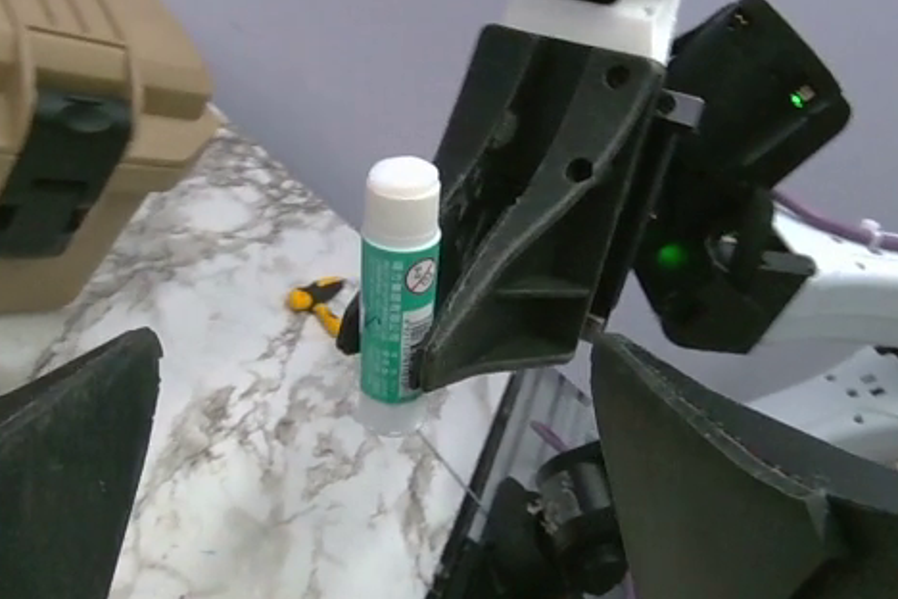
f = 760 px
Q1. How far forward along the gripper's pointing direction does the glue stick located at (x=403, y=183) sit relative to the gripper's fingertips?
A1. 4.2 centimeters

